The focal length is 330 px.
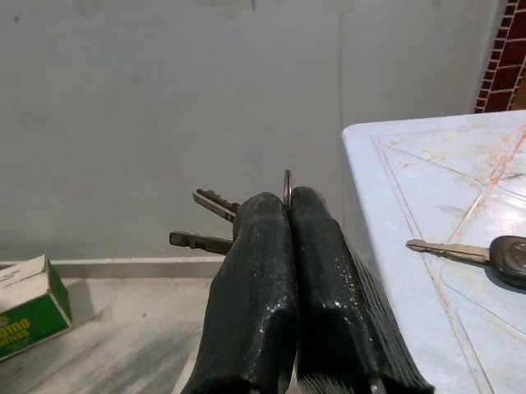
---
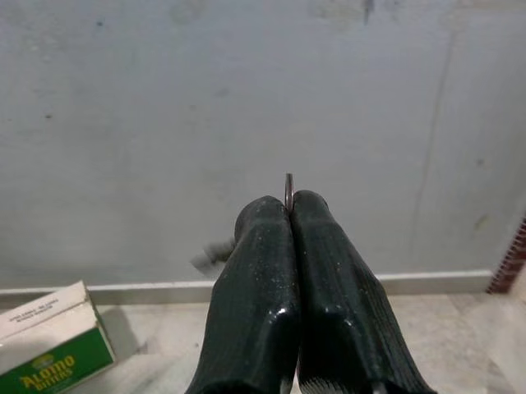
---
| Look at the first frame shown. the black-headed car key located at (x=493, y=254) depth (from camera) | 7.2in |
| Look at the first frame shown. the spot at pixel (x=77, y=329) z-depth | 41.1in |
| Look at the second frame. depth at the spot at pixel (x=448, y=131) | 31.5in |
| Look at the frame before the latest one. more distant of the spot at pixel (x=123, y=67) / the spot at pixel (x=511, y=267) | The spot at pixel (x=123, y=67) |
